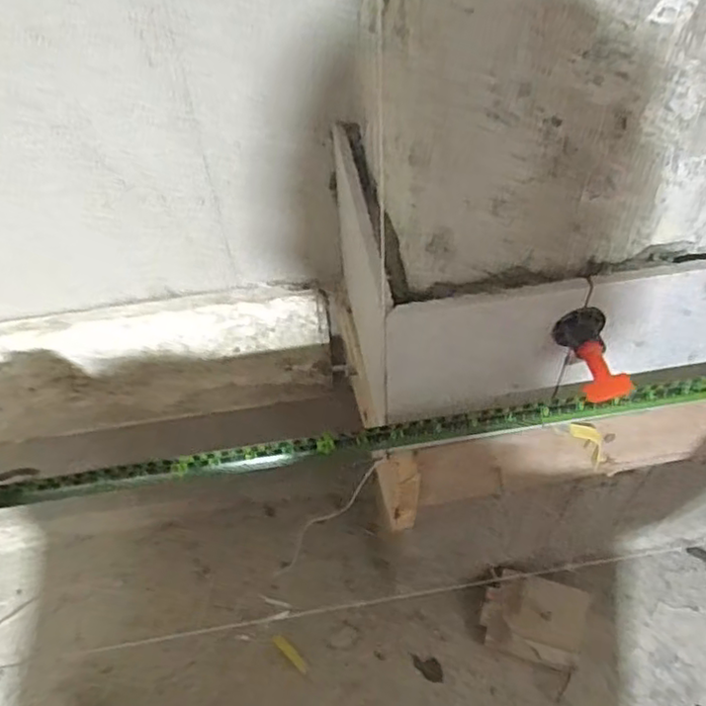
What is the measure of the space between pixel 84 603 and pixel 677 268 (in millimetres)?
773

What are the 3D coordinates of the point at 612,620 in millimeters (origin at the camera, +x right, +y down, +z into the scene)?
(313, 323, 746)

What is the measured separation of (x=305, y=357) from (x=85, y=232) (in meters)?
0.227

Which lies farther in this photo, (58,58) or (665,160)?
(58,58)

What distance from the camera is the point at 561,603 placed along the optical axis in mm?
715

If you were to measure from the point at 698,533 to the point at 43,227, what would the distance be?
2.637 ft

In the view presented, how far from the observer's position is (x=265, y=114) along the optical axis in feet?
1.654

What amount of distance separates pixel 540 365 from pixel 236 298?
29.3cm

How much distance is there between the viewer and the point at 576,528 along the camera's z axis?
0.711m

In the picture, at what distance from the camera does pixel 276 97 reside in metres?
0.497

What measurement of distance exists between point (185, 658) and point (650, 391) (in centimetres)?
60.1

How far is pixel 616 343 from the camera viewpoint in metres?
0.440

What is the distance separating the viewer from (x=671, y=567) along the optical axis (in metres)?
0.790

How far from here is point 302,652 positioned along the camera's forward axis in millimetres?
743

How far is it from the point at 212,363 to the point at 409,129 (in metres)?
0.383

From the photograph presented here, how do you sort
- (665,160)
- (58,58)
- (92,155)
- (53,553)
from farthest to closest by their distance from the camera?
(53,553) > (92,155) > (58,58) > (665,160)

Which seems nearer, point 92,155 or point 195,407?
point 92,155

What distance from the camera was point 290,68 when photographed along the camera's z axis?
0.483m

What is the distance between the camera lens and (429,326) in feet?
1.307

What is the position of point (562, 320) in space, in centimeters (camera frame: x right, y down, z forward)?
(13.0, -1.8, 41.0)

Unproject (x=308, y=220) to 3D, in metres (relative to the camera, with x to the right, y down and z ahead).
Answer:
(-0.038, -0.108, 0.579)

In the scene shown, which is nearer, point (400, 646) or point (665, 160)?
point (665, 160)

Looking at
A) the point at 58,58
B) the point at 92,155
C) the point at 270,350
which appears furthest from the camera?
the point at 270,350
